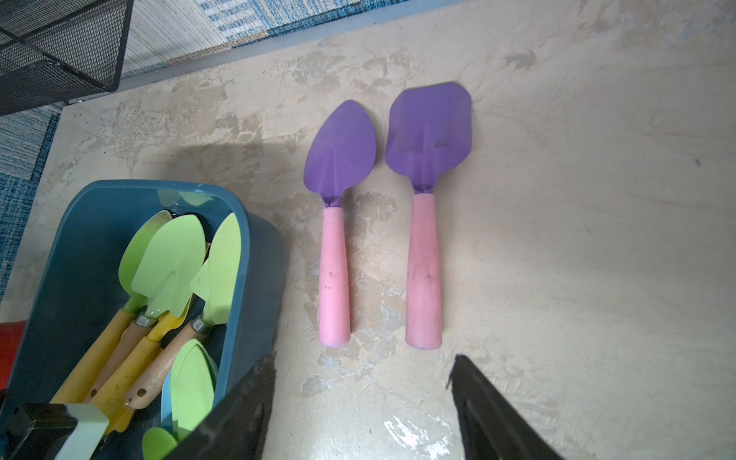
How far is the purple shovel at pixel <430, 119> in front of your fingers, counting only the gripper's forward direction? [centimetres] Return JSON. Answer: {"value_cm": 15.8}
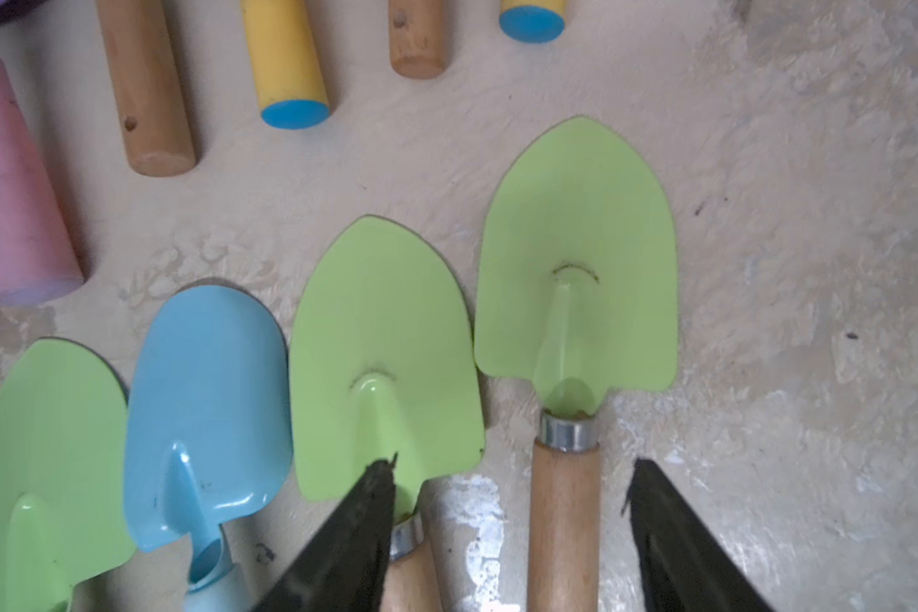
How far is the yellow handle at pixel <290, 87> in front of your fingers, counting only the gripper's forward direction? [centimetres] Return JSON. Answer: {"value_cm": 11.1}
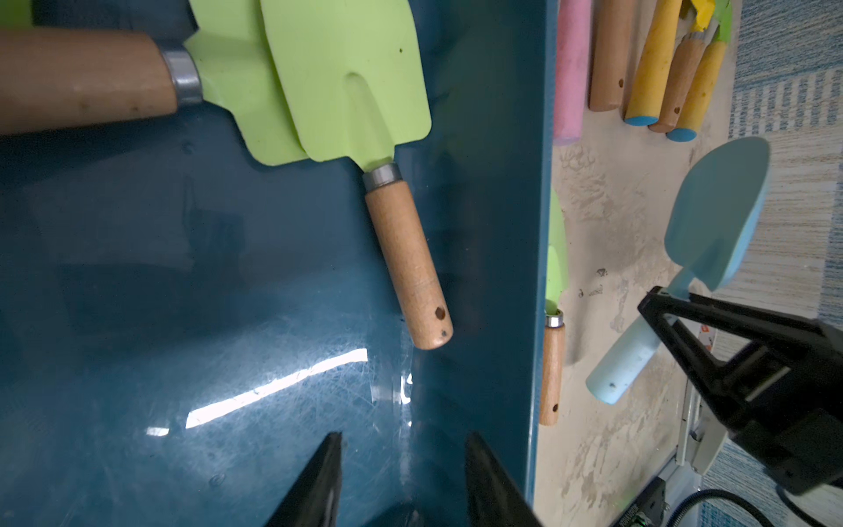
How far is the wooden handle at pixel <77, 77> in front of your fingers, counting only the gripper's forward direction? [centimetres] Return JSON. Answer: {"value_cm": 2.9}
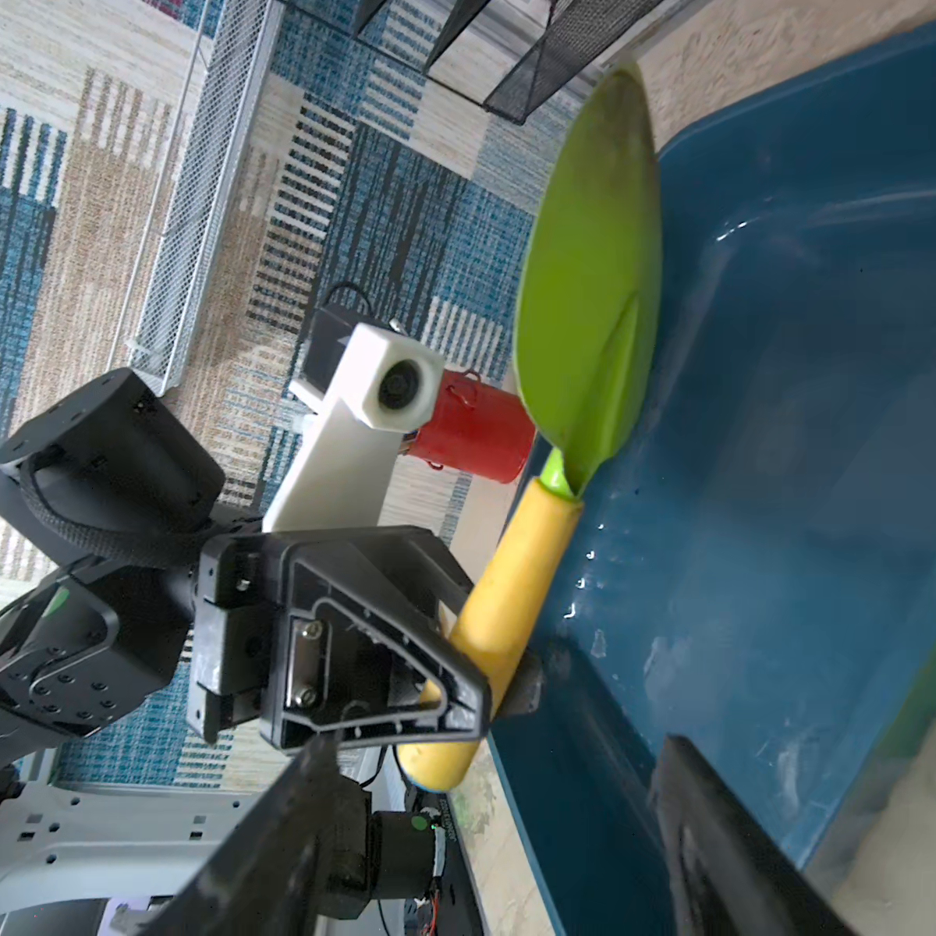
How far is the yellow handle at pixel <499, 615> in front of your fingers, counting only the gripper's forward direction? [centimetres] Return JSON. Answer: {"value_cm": 6.6}
